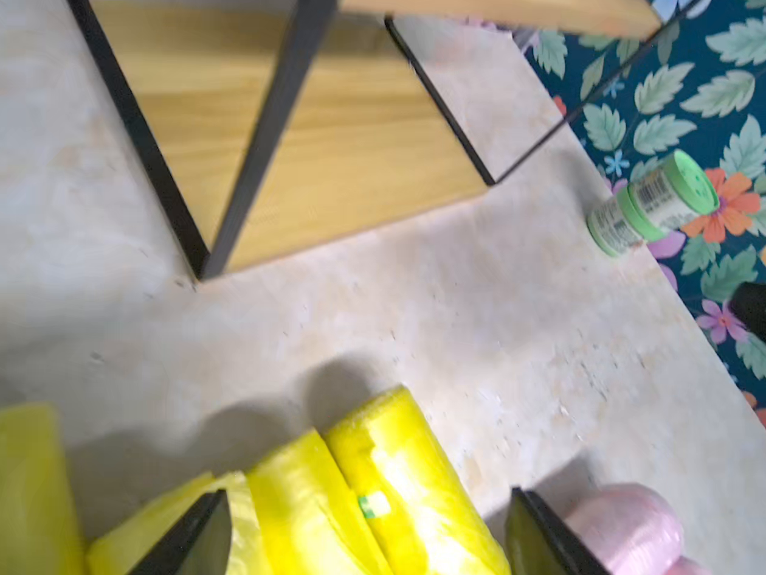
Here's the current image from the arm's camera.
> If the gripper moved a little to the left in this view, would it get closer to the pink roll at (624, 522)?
no
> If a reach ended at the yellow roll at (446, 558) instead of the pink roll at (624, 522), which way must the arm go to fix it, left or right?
right
